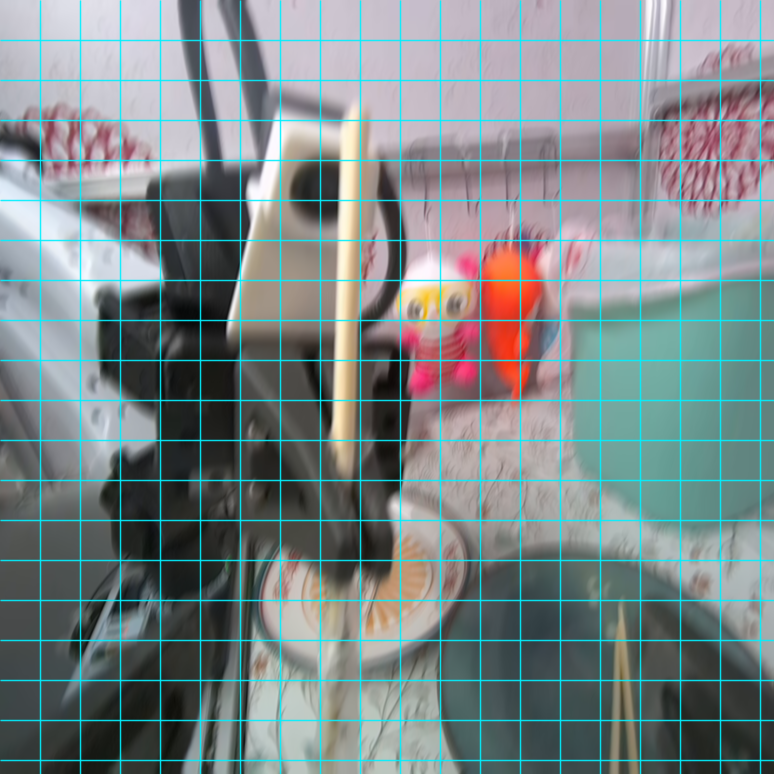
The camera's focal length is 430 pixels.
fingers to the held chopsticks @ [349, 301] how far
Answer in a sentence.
The gap between the jaw tips and the held chopsticks @ [349, 301] is about 8.0 cm.

